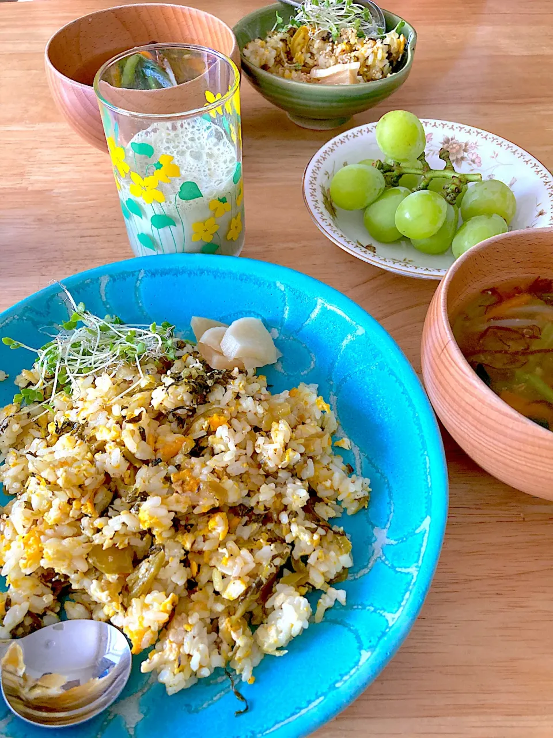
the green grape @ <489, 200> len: 0.030 meters
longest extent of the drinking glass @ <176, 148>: 0.115 meters
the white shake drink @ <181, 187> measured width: 0.067 meters
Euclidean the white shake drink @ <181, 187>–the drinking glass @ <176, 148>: 0.022 meters
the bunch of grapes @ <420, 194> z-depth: 0.406 meters
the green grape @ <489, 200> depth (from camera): 0.423 meters
